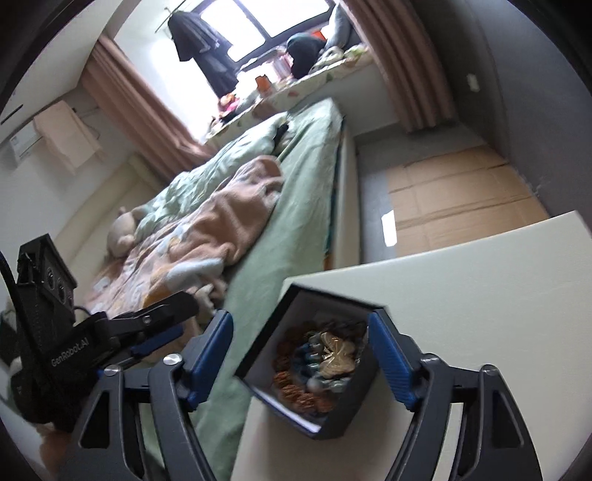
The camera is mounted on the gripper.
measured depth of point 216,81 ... 1.484m
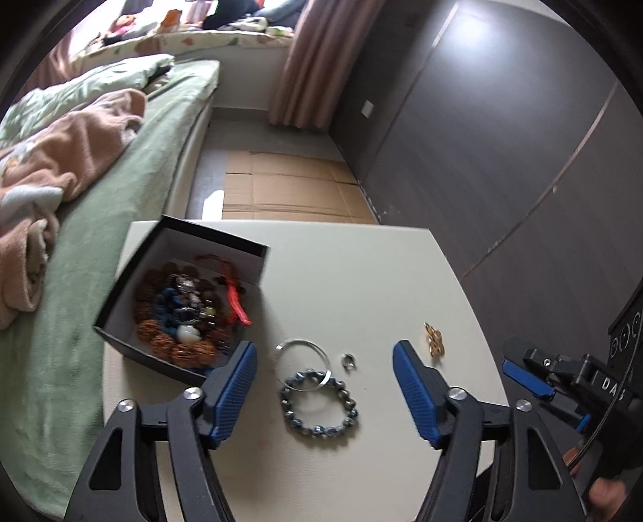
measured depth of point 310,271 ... 0.265m
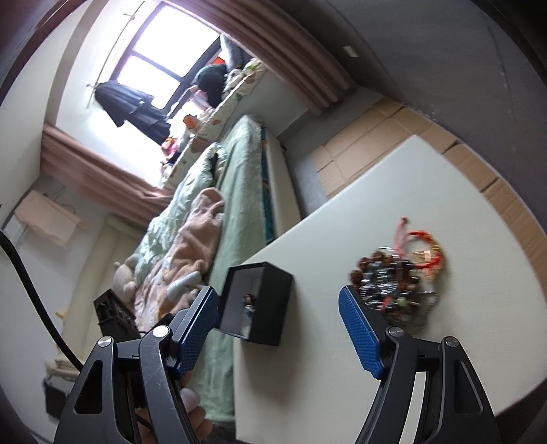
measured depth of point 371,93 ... 1.092m
